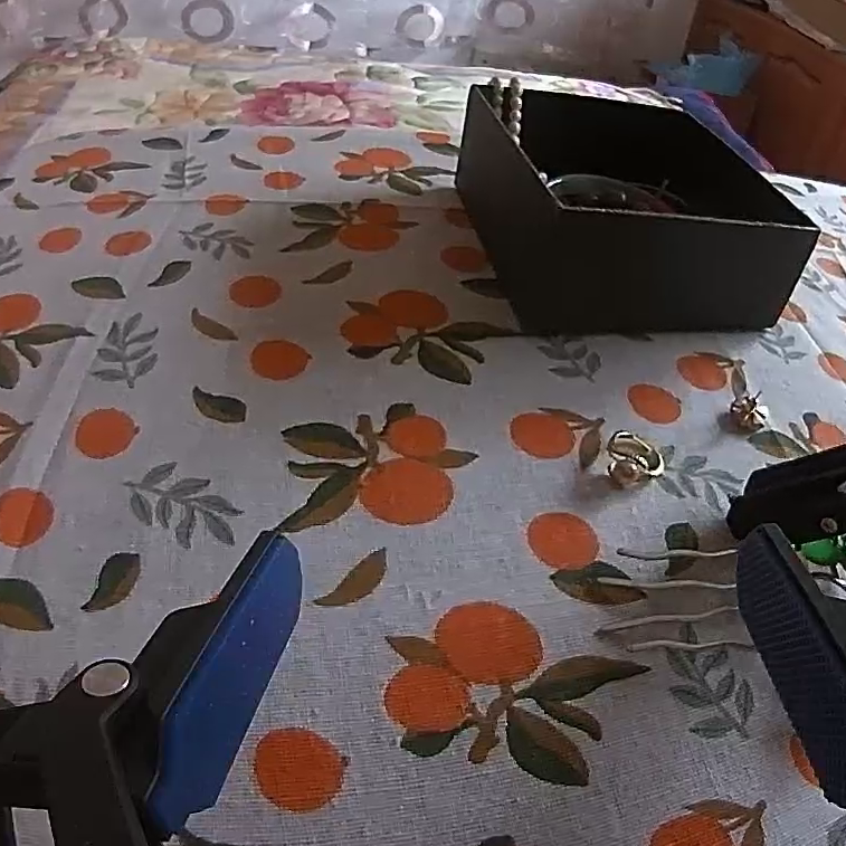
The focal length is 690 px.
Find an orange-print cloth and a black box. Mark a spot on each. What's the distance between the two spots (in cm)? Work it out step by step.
Orange-print cloth: pixel (481, 826), depth ≈ 12.9 cm
Black box: pixel (718, 266), depth ≈ 27.0 cm
Offset across the image ≈ 16.8 cm
Depth offset = 27.0 − 12.9 = 14.1 cm
Total distance = √(offset across the image² + depth offset²) = √(16.8² + 14.1²) = 21.9 cm
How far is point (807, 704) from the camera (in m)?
0.082
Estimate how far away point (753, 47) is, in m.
1.898
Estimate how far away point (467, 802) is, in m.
0.133
